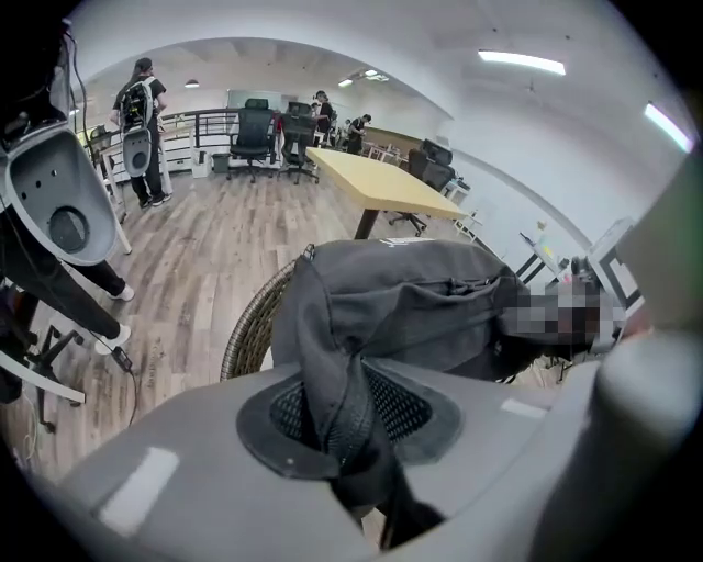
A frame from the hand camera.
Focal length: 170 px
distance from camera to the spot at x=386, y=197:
43 cm.
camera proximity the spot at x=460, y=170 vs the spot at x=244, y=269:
The spot at x=244, y=269.
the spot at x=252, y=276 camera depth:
101 cm.
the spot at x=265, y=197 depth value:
174 cm.
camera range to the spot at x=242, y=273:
100 cm.
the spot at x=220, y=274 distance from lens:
93 cm.
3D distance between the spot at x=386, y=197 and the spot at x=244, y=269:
102 cm.
